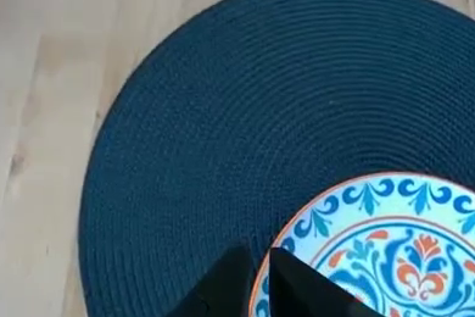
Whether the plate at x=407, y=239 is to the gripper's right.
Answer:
Yep.
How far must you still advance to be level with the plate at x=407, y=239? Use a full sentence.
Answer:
The approach-axis offset between the TCP and the plate at x=407, y=239 is 5.2 in.
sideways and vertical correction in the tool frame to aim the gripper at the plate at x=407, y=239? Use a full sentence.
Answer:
To center the plate at x=407, y=239 on the tool axis, the gripper moves 4.2 in to the right and 2.3 in down.
